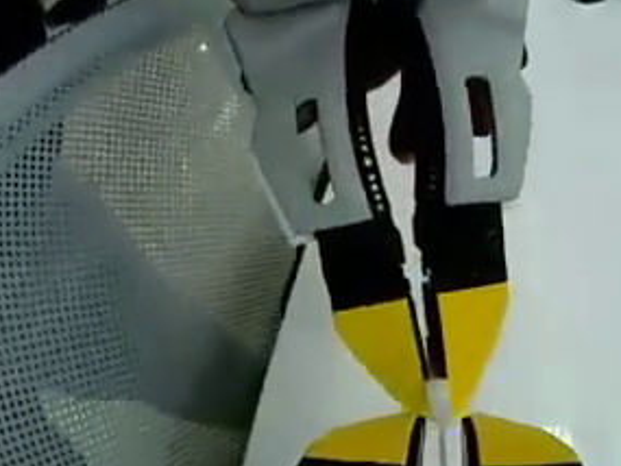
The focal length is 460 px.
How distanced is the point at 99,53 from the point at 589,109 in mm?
442

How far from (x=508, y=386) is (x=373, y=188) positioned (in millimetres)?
157

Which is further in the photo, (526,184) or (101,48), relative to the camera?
(526,184)

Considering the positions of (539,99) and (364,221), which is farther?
(539,99)

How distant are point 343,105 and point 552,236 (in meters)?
0.234

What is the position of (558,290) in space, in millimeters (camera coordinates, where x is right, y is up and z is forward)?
(153, -39, 256)

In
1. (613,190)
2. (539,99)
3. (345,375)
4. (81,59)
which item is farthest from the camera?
(539,99)

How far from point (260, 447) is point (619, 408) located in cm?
19.2

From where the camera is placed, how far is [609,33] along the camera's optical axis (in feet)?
1.840

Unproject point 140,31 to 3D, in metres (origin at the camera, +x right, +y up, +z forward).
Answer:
(-0.094, 0.099, 0.212)

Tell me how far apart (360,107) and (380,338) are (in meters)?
0.066

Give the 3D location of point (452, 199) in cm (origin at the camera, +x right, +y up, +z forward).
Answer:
(3.8, 0.9, 12.1)

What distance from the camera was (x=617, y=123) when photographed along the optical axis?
1.263 feet

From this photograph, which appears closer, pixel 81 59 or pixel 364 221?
pixel 364 221

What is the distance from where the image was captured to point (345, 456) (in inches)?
3.54

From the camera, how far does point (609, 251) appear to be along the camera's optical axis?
10.81 inches

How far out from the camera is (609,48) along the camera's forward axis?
0.514 m

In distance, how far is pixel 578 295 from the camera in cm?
25.2

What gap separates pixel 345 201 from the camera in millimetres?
123

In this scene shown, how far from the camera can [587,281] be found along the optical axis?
0.259 metres

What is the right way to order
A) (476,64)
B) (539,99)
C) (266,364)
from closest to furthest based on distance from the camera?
(476,64), (266,364), (539,99)

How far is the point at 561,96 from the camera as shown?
1.349 feet
